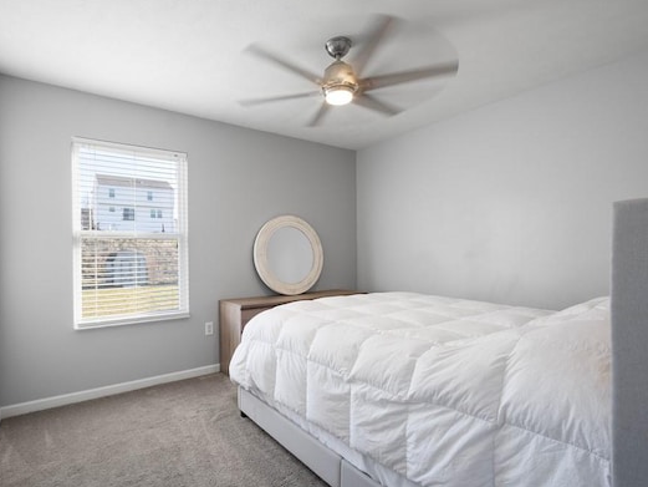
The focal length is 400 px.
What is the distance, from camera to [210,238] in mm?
3773

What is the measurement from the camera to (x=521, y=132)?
11.1 ft

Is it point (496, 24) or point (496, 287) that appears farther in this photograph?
point (496, 287)

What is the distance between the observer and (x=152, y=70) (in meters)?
2.73

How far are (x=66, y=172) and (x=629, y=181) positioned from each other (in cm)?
406

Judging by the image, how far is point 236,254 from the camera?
3.95 meters

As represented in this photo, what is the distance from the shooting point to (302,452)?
211cm

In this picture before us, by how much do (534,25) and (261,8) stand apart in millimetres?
1555

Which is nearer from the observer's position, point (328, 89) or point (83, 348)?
point (328, 89)

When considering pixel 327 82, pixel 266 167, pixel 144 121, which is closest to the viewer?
pixel 327 82

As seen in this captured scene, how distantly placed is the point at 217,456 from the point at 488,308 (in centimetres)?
199

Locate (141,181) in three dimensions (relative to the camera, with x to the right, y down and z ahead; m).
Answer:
(-1.59, -0.54, 3.38)

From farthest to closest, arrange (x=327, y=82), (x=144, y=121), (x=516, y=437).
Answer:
(x=144, y=121), (x=327, y=82), (x=516, y=437)

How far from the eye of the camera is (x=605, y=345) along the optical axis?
4.34ft

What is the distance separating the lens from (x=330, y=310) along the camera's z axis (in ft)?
8.72

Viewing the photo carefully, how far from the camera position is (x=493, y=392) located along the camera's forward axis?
4.48 feet

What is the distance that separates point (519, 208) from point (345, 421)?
2.48 meters

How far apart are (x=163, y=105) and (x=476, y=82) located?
2571 mm

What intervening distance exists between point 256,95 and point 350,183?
6.64 ft

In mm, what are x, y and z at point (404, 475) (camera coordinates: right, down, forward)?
(300, 869, 1538)

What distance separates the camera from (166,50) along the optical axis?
8.08 feet

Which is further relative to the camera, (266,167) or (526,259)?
(266,167)

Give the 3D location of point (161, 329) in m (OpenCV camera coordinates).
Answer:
(-1.45, 0.76, 3.47)
